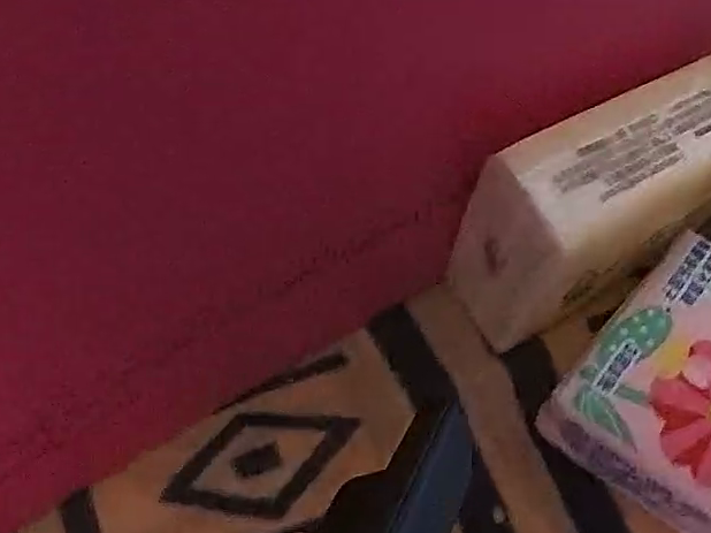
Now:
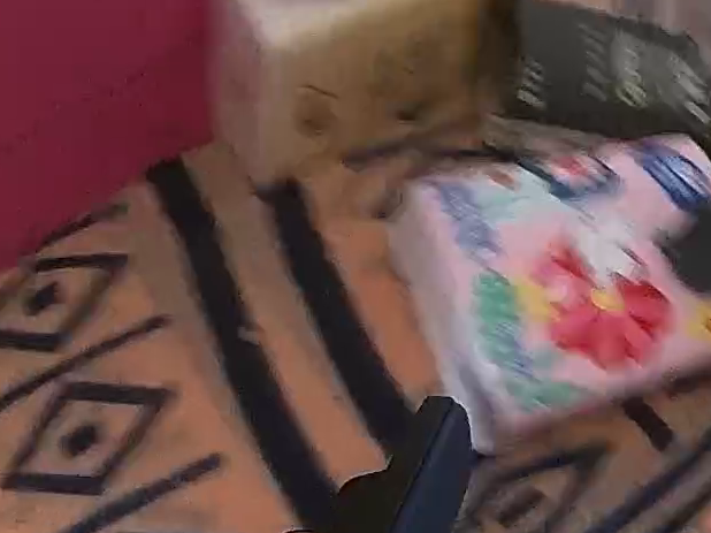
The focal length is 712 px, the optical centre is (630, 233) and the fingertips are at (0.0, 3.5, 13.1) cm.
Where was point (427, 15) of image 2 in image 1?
[706, 195]
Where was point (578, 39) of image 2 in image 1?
out of view
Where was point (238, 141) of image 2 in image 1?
[481, 302]
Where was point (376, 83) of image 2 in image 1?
[639, 256]
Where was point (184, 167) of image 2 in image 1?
[416, 323]
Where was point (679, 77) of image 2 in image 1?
out of view
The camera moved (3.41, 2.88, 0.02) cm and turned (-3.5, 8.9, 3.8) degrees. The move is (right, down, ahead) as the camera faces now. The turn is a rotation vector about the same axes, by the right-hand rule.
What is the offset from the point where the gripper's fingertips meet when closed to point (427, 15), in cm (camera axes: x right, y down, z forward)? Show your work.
Match in image 1: (706, 195)
Lens distortion: too large to triangulate
Estimated depth ~ 13.8 cm
Right of the camera ~ -4.2 cm
Down from the camera ~ -4.5 cm
Offset = (right, down, depth) - fingertips = (-4.2, -4.5, 13.8) - (0.0, 3.5, 13.1) = (-4.2, -8.0, 0.7) cm
Would closing now pinch that exact spot? no
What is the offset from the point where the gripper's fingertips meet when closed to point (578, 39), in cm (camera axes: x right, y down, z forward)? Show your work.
Match in image 1: out of view, so can't triangulate
Estimated depth ~ 18.5 cm
Right of the camera ~ -1.4 cm
Down from the camera ~ -5.2 cm
Offset = (right, down, depth) - fingertips = (-1.4, -5.2, 18.5) - (0.0, 3.5, 13.1) = (-1.4, -8.7, 5.4) cm
Would closing now pinch that exact spot? no
